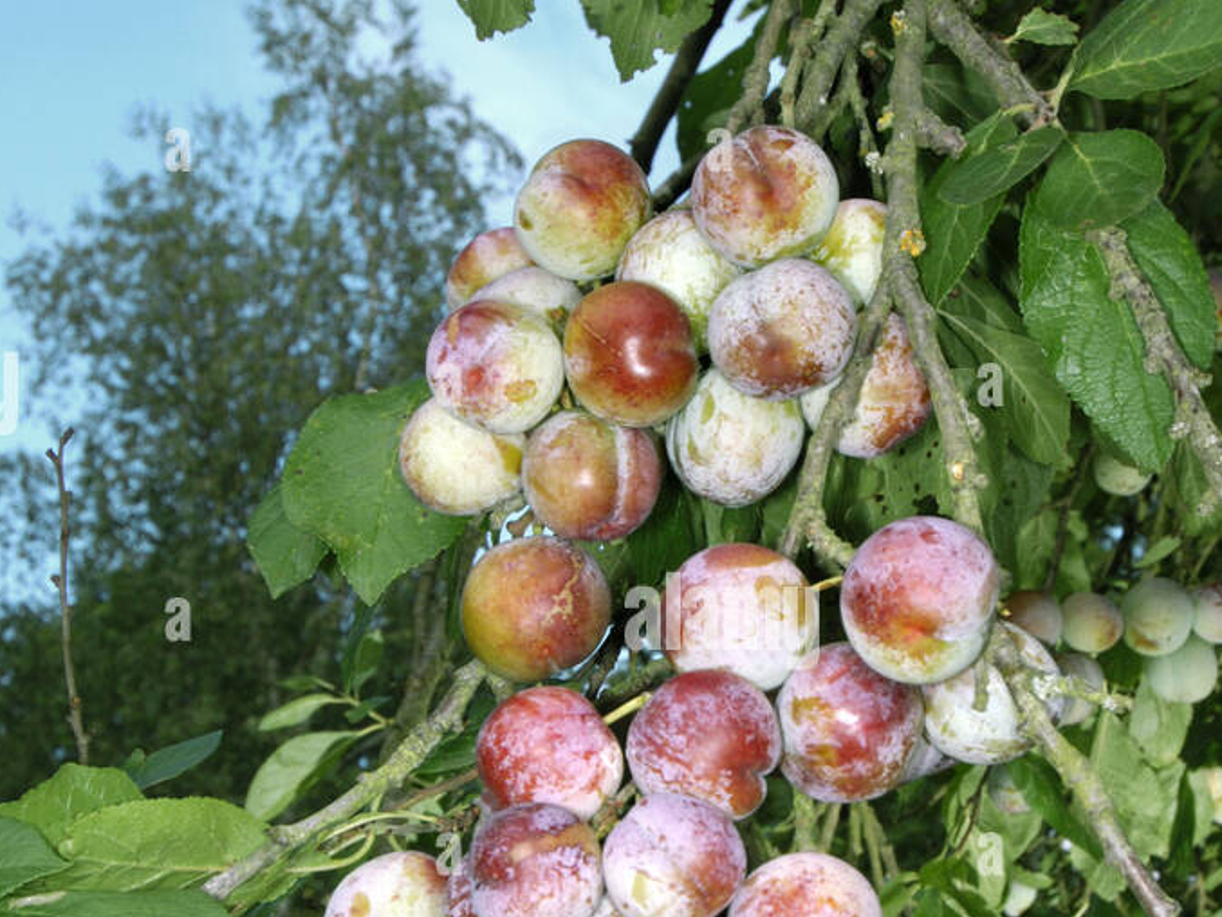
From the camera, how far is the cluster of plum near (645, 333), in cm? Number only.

47

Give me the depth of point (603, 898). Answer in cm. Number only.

44

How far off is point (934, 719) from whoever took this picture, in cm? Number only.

44

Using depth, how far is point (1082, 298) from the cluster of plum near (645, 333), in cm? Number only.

10

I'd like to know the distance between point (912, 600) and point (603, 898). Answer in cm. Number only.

10

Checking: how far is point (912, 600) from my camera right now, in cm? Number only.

40

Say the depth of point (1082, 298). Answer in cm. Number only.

45

